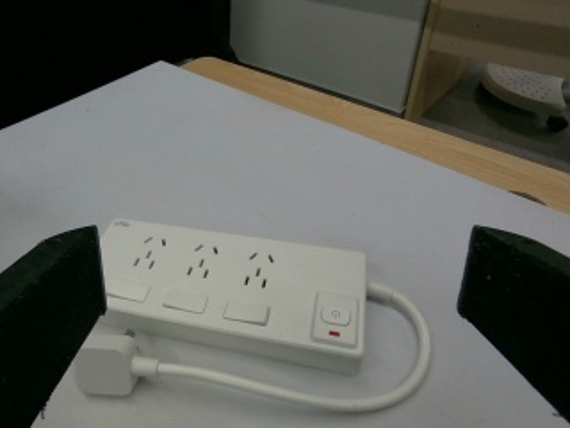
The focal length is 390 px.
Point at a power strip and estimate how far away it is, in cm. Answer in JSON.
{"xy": [257, 296], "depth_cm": 26.6}
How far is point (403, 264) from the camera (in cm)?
30.9
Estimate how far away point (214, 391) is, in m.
0.25
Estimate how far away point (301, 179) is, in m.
0.40
